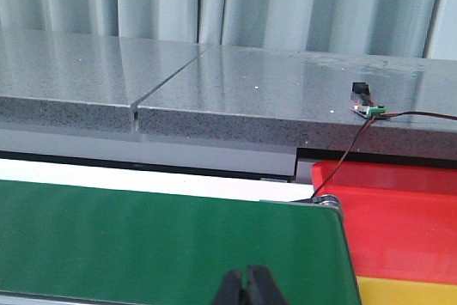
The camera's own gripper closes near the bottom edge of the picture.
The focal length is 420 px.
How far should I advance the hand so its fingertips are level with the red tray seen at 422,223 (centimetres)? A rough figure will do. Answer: 37 cm more.
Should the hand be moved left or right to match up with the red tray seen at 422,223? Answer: Should be right.
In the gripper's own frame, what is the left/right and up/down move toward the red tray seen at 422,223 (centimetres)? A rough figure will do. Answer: It's 21 cm to the right and 15 cm down.
